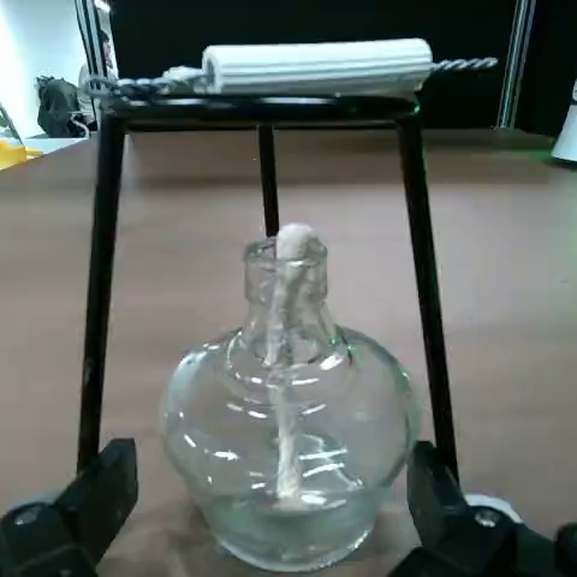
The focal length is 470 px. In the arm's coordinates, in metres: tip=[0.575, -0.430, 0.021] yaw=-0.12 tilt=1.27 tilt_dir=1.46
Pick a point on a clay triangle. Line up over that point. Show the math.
Clay triangle: pixel (317, 66)
Where the gripper would land: (275, 446)
Offset right in the image ≈ 0.015 m
Offset up in the image ≈ -0.006 m (measured in the arm's xy plane; from this camera angle, the point appears above the landing spot)
Image right, in the arm's axes = (cos(yaw), sin(yaw)) = (cos(-0.12), sin(-0.12)) = (0.993, -0.120)
Image up, in the arm's axes = (-sin(yaw), cos(yaw)) = (0.120, 0.993)
Move = offset right · image right + offset up · image up = 0.015 · (0.993, -0.120) + (-0.006) · (0.120, 0.993) = (0.014, -0.008) m
Goal = tip + move = (0.575, -0.430) + (0.014, -0.008) = (0.589, -0.438) m
Length of the move = √(0.014² + (-0.008)²) = 0.016 m
Lined up to begin with (within 0.02 m)? 0.016 < 0.02, so yes
